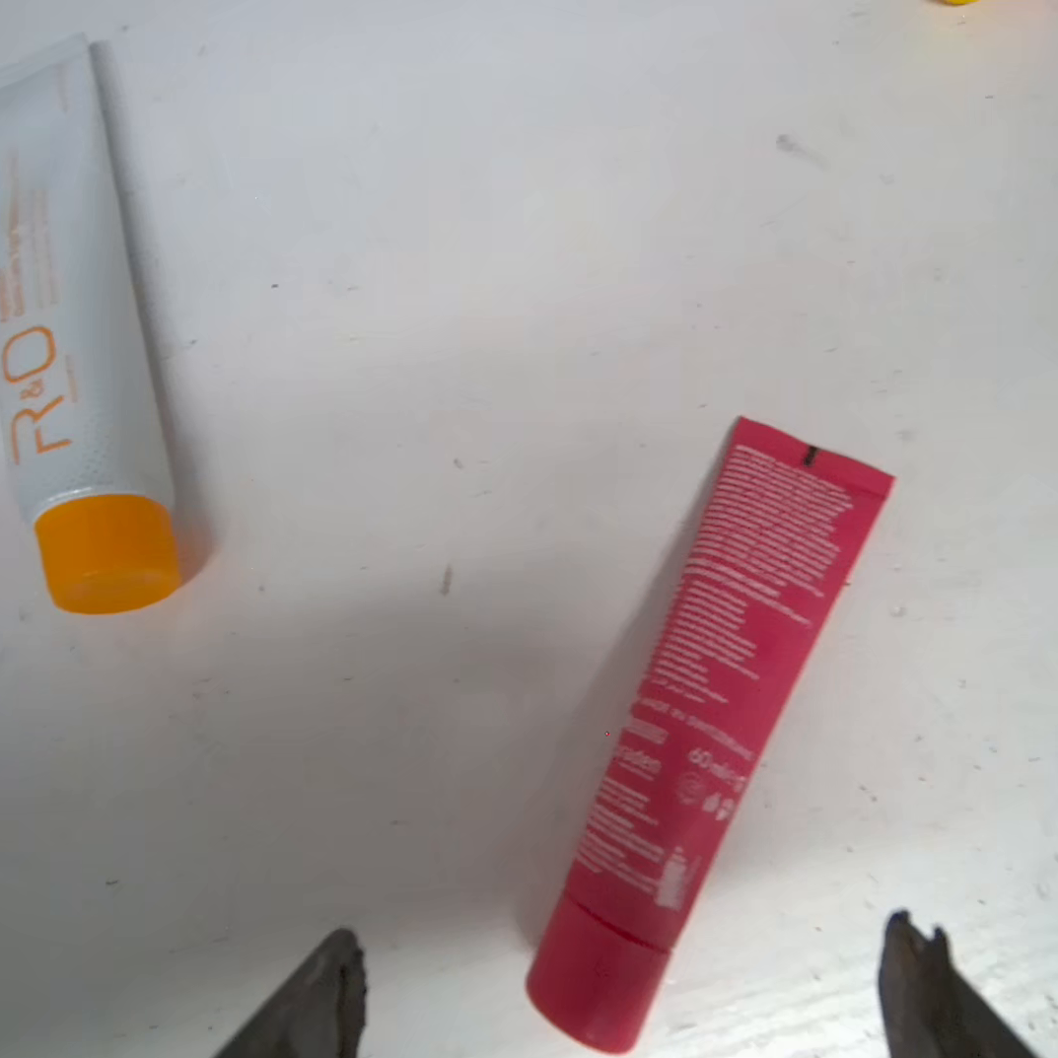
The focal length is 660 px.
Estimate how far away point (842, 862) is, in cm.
16.8
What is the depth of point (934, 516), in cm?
18.3
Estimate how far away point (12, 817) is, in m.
0.172
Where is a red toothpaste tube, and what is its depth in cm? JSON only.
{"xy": [792, 507], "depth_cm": 17.7}
